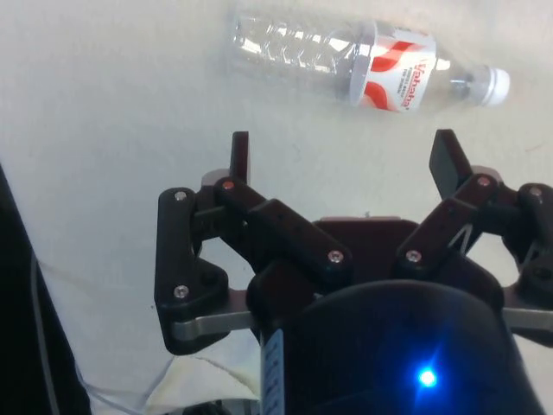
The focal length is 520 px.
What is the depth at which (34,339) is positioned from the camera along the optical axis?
0.590 meters

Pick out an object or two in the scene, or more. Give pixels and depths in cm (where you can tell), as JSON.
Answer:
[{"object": "clear plastic bottle", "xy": [354, 63]}, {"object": "white cloth", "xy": [104, 130], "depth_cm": 50.7}]

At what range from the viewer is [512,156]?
0.510 m

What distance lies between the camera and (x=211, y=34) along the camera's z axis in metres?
0.452

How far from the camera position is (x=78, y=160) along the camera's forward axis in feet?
1.727

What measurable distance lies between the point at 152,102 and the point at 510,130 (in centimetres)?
33.4

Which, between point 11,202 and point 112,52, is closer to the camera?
point 112,52

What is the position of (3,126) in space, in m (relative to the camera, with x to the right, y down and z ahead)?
(-0.263, -0.086, 0.508)

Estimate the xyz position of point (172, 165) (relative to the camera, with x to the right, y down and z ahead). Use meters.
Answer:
(-0.106, -0.051, 0.527)

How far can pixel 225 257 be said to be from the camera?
59.3 centimetres

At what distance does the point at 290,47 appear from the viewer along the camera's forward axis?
416 millimetres

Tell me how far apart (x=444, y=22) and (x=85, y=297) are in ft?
1.614

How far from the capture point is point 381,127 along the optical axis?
19.57 inches

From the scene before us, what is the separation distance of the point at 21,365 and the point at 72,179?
228 mm

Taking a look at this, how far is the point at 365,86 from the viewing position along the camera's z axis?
41.1cm

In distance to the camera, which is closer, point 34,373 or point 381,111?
point 381,111

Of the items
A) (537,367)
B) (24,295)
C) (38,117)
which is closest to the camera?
(38,117)

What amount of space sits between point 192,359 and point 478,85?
1.568ft
